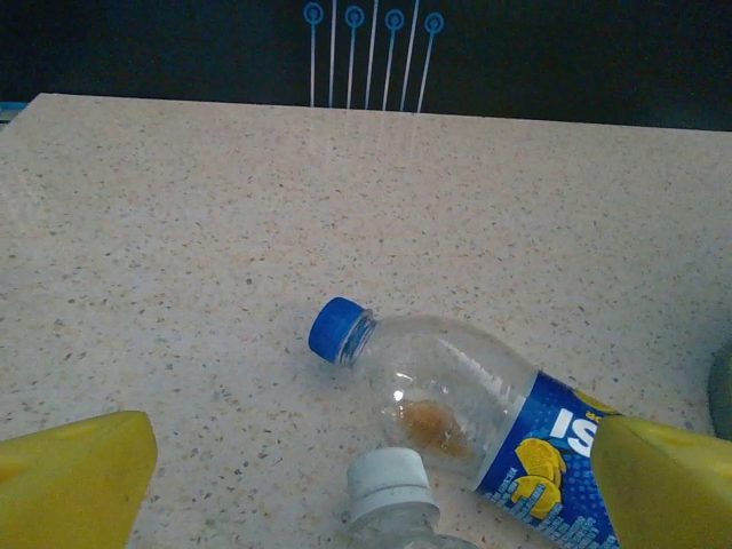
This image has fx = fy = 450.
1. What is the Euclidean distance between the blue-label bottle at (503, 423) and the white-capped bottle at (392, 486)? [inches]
1.9 inches
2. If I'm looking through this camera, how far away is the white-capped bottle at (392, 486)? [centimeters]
15.5 centimeters
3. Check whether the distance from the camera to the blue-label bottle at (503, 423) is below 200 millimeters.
yes
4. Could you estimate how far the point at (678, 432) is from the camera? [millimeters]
81 millimeters
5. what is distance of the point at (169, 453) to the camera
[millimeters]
197 millimeters
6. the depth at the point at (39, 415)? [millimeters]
203 millimeters
